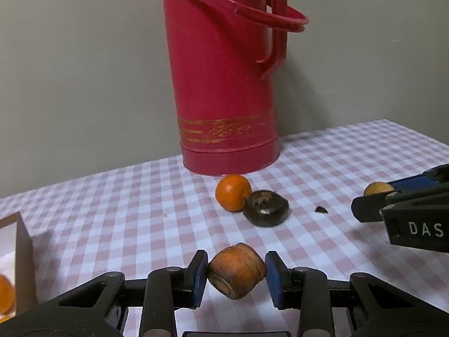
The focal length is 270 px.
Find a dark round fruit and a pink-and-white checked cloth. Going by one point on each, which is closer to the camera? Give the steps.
Dark round fruit: at (266, 209), depth ≈ 25.1 cm
Pink-and-white checked cloth: at (135, 220), depth ≈ 29.5 cm
Depths: 25.1 < 29.5
Answer: dark round fruit
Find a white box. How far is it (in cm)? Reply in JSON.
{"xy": [8, 248], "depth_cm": 23.5}
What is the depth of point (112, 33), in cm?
37.1
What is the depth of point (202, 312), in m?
0.182
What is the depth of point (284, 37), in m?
0.290
